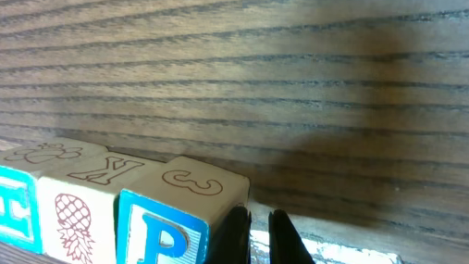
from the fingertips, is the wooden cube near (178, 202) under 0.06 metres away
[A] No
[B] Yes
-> B
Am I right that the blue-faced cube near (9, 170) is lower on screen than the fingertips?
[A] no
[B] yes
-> A
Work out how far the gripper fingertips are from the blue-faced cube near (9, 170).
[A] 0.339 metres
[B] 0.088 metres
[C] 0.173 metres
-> B
